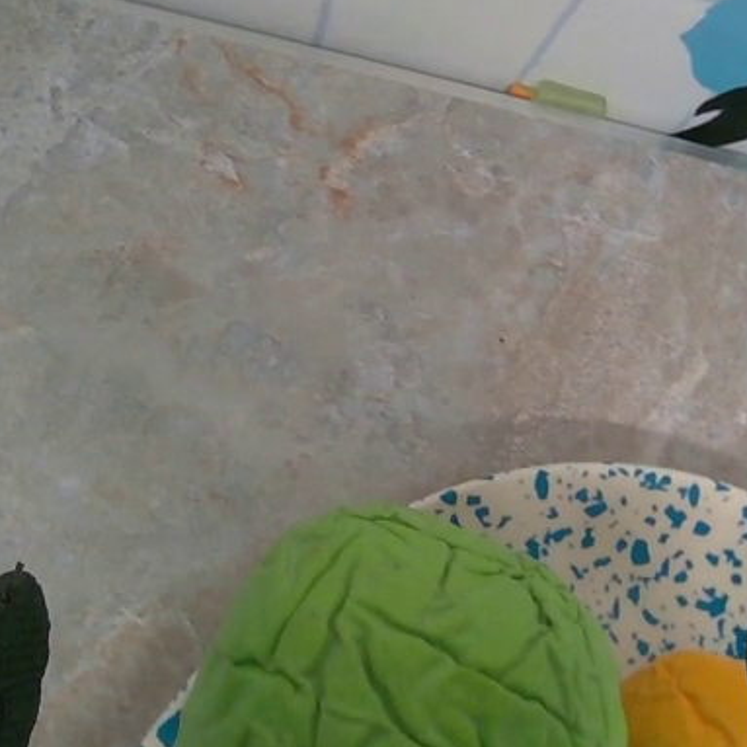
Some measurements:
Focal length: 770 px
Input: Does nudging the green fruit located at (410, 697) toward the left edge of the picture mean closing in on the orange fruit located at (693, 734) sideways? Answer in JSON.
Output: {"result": "no"}
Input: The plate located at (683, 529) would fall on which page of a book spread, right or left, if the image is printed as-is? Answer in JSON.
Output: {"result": "right"}
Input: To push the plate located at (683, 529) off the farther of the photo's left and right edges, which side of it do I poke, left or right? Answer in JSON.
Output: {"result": "right"}
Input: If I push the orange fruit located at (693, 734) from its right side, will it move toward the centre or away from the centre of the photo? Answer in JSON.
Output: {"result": "toward the centre"}
